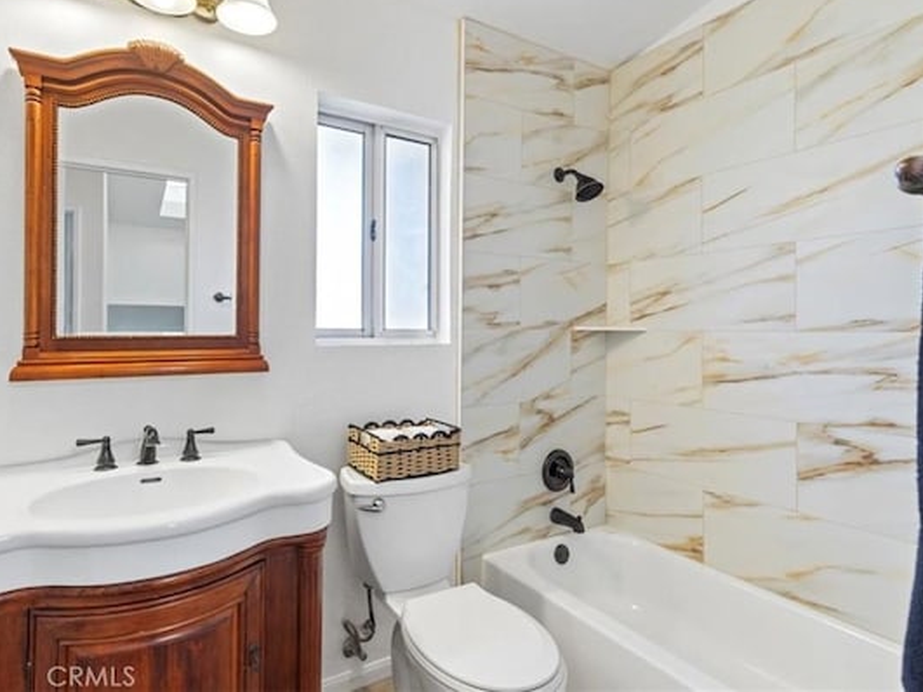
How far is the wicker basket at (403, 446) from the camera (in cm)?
164.2
